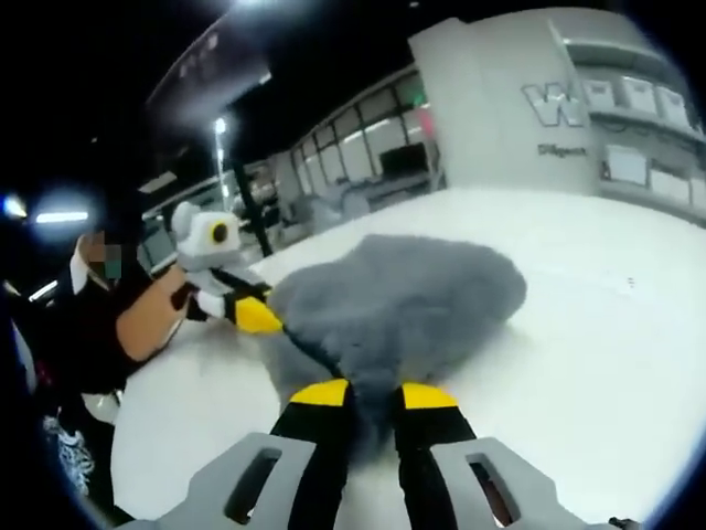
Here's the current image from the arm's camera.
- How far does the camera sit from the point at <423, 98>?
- 271.0cm
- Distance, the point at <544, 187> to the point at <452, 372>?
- 254.6cm
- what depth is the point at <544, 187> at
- 175.2cm
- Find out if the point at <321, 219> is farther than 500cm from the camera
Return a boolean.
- false
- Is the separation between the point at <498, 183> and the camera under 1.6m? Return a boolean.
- false
